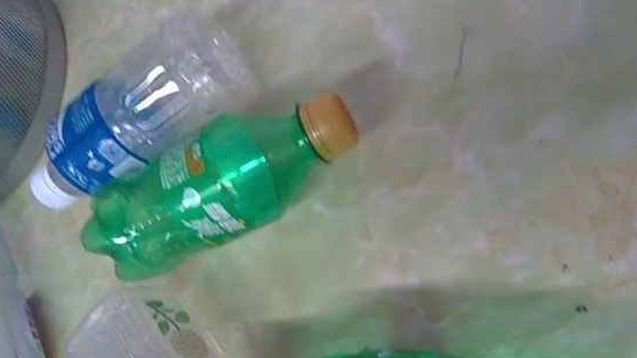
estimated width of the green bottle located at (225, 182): 52 millimeters
